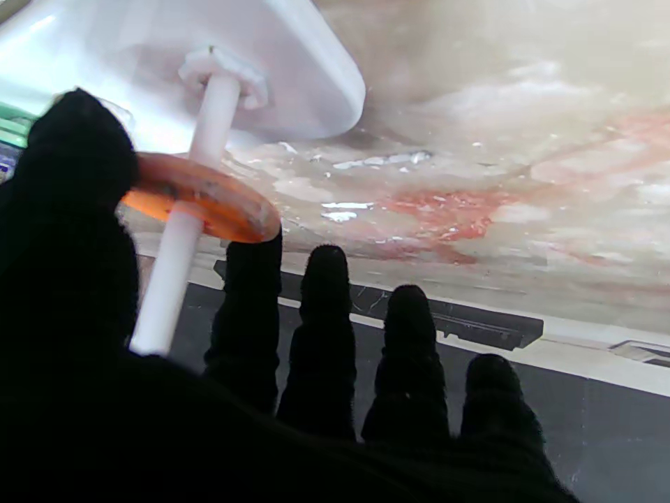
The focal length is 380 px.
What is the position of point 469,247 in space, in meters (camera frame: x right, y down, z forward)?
(0.107, -0.003, 0.319)

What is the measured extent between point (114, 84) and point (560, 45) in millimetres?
147

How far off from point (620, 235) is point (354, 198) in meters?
0.15

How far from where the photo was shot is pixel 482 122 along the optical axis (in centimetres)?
13.9

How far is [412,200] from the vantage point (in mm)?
233

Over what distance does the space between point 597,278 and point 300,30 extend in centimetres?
35.6

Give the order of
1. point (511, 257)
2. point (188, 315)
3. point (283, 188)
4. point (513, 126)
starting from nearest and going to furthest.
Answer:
point (513, 126) < point (283, 188) < point (511, 257) < point (188, 315)

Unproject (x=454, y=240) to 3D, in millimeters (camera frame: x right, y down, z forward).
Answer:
(92, -9, 307)

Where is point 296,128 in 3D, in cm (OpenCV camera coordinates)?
(-1.5, -4.9, 15.0)

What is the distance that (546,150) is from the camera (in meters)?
0.15

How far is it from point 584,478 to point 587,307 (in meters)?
0.19

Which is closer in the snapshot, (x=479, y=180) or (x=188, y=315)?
(x=479, y=180)

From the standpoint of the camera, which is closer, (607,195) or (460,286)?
(607,195)

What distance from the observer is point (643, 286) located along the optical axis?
0.35m

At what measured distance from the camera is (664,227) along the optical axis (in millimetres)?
209

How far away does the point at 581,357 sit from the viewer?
479 millimetres

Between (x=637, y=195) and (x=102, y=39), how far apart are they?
0.724ft

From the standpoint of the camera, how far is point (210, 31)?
0.10 m

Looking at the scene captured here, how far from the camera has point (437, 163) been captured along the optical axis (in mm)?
177

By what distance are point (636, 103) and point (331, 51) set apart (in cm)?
9.0

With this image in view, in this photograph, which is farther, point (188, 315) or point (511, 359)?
point (188, 315)

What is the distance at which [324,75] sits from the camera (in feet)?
0.38

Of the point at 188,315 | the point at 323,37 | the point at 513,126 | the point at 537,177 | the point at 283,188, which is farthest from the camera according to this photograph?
the point at 188,315
